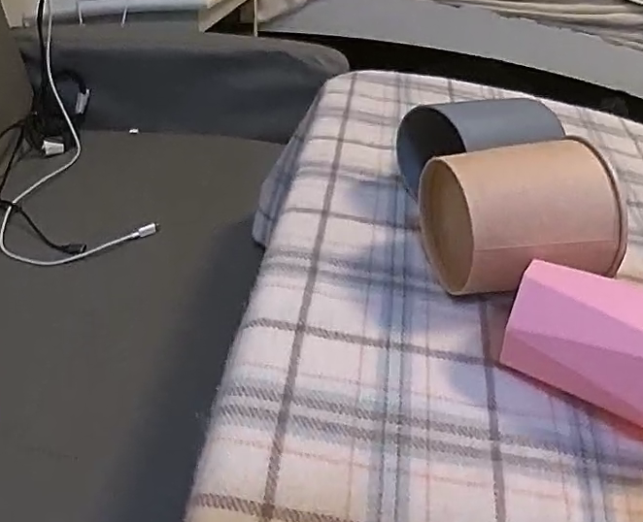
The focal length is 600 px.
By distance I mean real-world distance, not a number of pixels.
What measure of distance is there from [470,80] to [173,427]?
168.4cm

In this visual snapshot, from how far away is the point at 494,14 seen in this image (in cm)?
144.2

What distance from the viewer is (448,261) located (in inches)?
12.38

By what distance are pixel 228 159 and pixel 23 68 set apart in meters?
0.39

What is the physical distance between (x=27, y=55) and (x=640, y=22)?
1.41 m

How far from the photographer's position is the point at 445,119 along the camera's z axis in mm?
361

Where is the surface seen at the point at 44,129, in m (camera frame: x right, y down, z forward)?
(-0.435, -0.233, 0.878)

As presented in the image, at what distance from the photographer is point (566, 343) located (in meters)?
0.24

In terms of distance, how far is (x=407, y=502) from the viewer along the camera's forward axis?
8.59 inches

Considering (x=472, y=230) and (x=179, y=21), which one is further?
(x=179, y=21)

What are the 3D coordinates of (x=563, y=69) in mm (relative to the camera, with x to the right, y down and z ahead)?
(637, -553, 1479)

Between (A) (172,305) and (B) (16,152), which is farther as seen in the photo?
(B) (16,152)

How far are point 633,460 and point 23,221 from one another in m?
0.73

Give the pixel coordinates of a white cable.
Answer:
(144,232)

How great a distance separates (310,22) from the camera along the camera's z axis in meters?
1.53

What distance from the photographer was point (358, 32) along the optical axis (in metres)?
1.53

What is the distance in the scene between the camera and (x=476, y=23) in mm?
1467

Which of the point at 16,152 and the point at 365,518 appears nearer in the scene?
the point at 365,518
